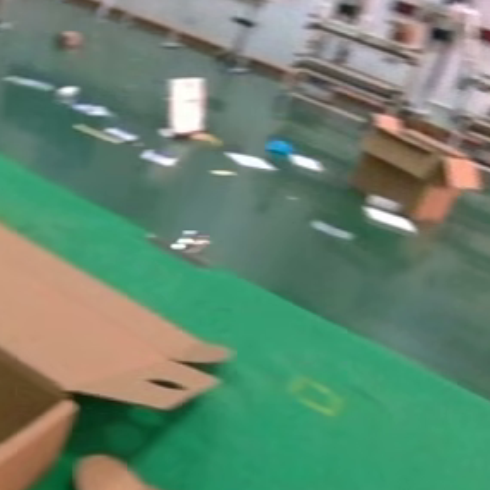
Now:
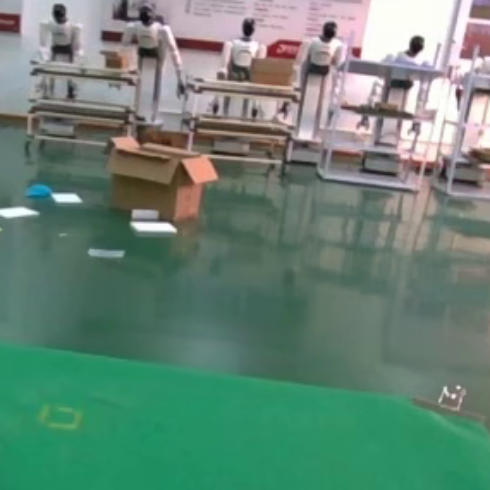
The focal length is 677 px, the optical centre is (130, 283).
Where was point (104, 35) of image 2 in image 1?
[396, 4]
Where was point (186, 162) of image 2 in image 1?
[450, 161]
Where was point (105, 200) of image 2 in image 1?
[345, 176]
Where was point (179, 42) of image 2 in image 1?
[480, 30]
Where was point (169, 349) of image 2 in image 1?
hidden
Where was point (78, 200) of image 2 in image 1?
[317, 168]
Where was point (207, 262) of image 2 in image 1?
[429, 273]
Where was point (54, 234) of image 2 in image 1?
[280, 195]
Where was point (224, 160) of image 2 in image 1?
[485, 172]
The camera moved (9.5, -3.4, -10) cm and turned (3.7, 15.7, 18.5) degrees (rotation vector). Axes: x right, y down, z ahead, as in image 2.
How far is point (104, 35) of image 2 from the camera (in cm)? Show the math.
Match in image 1: (396, 4)
Lens distortion: small
With the camera's turn undone = (396, 4) rotated by (-3.7, -15.7, -18.5) degrees = (111, 29)
Shift in x = 111 - 104 = 7 px, too small to triangulate
Estimated depth ~ 604.2 cm
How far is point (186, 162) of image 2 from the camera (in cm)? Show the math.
Match in image 1: (450, 161)
Lens distortion: small
With the camera's turn undone = (450, 161) rotated by (-3.7, -15.7, -18.5) degrees = (203, 154)
Shift in x = 203 - 186 = 17 px
Pixels from centre = 203 - 130 = 73 px
Depth = (focal length * move right - pixels from centre * move ahead) / shift = (677 * 9.5 - 73 * (-10)) / 17 = (6431.5 - (-730)) / 17 = 7161.5 / 17 = 421.3 cm
